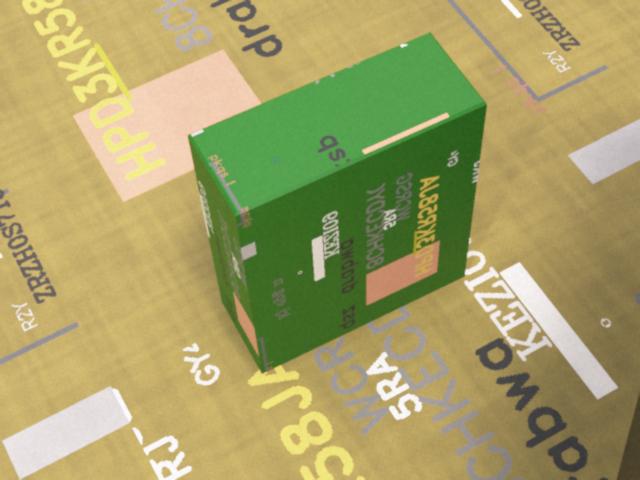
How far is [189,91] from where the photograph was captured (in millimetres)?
439

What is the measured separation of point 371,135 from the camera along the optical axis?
1.020 feet

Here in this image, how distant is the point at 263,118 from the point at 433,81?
0.155 ft

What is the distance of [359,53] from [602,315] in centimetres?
13.8

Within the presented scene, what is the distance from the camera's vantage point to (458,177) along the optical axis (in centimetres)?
33.9

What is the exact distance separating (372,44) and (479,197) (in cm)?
8.0

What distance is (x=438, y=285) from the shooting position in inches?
15.21

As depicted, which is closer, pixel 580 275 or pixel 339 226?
pixel 339 226

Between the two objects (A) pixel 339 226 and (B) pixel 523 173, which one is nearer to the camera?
(A) pixel 339 226

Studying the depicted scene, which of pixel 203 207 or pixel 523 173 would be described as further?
pixel 523 173

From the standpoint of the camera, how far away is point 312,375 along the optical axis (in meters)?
0.374

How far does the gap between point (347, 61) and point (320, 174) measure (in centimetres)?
14.9

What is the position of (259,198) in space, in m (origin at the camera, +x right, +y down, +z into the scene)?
(-0.015, -0.011, 0.301)

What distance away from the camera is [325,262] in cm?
33.9

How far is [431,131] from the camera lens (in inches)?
12.34

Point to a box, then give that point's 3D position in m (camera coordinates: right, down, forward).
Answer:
[341, 198], at (0.006, -0.011, 0.317)

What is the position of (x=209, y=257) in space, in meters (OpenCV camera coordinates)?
(-0.037, 0.006, 0.399)

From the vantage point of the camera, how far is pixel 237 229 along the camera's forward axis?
305 millimetres
